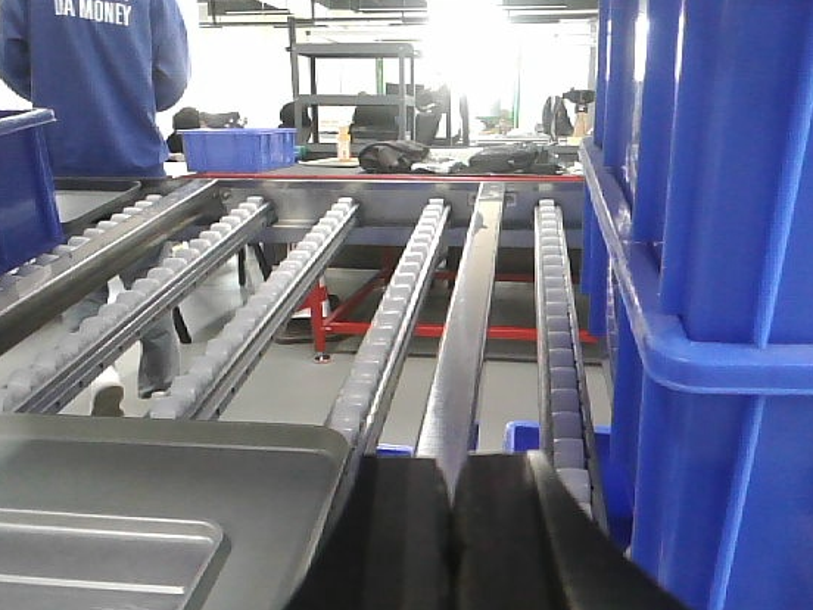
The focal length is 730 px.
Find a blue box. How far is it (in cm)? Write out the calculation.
Position in the image: (16, 224)
Edge pixels: (17, 112), (17, 265)
Apparent size = 265 − 112 = 153 px
Physical size ≈ 17.9 cm
Distance from the camera = focal length × physical size ÷ apparent size = 730 × 17.9 ÷ 153 = 85.4 cm
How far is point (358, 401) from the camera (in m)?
0.580
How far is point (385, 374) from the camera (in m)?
0.635
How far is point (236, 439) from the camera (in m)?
0.487
